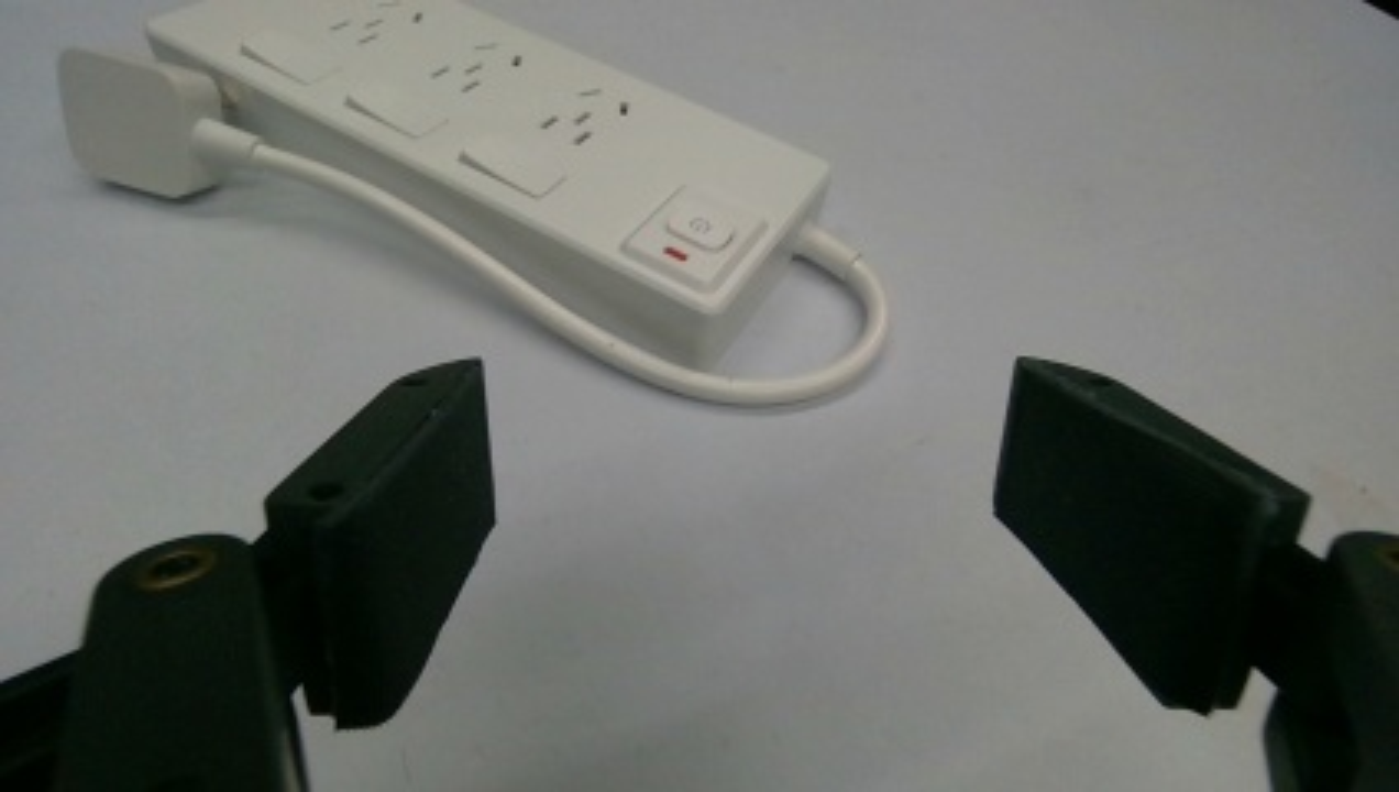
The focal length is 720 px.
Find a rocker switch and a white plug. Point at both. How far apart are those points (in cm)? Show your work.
Rocker switch: at (694, 232), depth ≈ 19.8 cm
White plug: at (120, 123), depth ≈ 20.0 cm
Offset across the image ≈ 16.5 cm
Depth offset = 20.0 - 19.8 = 0.2 cm
Straight-line distance = √(offset across the image² + depth offset²) = √(16.5² + 0.2²) = 16.5 cm
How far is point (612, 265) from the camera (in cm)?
19.0
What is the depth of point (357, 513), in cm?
6.8
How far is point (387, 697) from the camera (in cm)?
7.2
